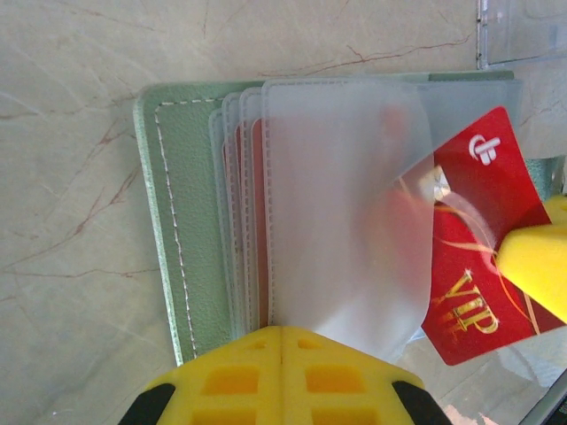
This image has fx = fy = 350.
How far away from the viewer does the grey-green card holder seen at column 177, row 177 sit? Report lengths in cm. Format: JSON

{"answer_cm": 7.6}

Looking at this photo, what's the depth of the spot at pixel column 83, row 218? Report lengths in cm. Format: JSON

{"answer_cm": 6.9}

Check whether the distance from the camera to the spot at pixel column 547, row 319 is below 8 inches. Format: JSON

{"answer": true}

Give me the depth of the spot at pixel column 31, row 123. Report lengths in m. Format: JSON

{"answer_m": 0.061}

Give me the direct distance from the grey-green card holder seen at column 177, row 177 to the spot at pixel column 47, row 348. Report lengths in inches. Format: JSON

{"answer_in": 1.7}

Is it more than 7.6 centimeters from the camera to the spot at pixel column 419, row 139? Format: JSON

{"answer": true}

